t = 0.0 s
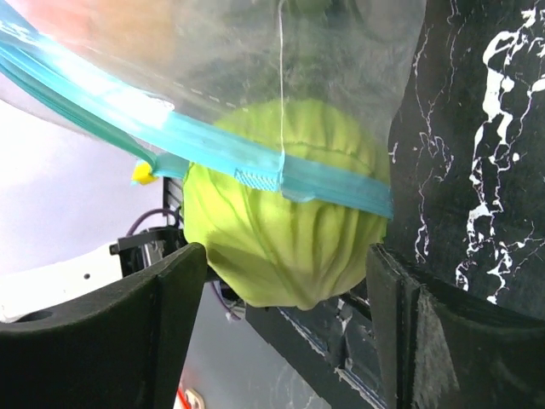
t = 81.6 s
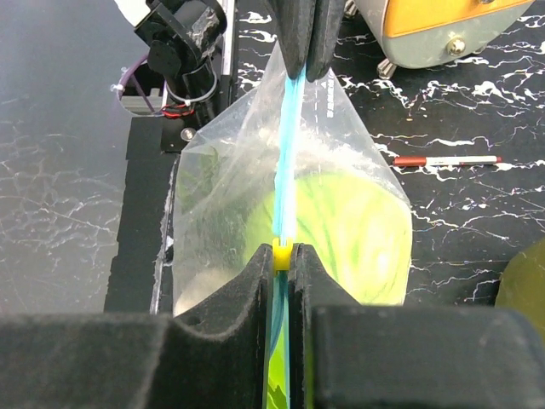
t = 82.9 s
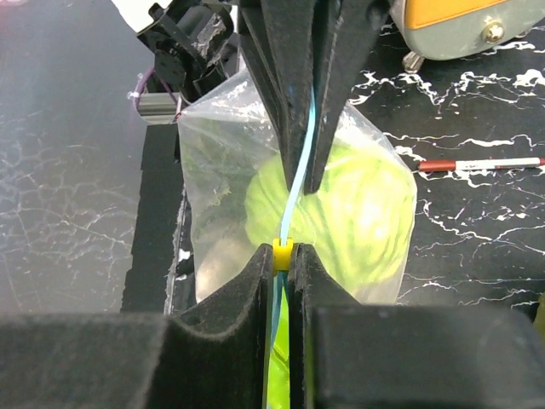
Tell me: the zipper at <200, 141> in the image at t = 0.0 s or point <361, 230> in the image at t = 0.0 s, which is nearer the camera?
The zipper at <200, 141> in the image at t = 0.0 s
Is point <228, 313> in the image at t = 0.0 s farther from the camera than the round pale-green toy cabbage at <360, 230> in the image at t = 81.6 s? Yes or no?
Yes
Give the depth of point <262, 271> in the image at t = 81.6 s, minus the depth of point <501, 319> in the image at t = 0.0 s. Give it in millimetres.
43 millimetres
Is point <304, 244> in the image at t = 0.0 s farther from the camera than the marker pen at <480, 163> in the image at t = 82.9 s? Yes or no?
No
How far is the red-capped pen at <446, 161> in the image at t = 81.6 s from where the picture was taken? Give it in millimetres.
About 451 millimetres
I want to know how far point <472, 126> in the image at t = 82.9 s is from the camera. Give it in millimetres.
About 423 millimetres
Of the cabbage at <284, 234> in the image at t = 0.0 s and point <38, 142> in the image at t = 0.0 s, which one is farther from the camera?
Point <38, 142> in the image at t = 0.0 s
